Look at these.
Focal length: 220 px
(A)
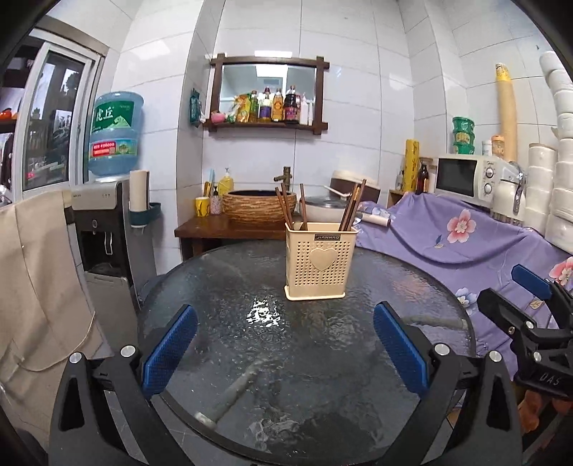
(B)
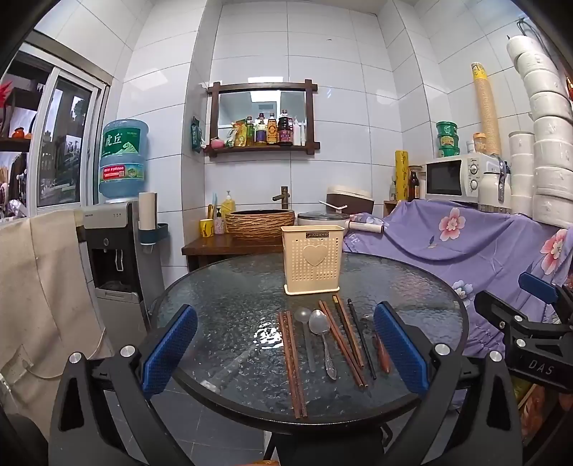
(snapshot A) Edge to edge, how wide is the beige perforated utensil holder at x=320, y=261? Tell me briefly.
Around 13.6 cm, I'd say.
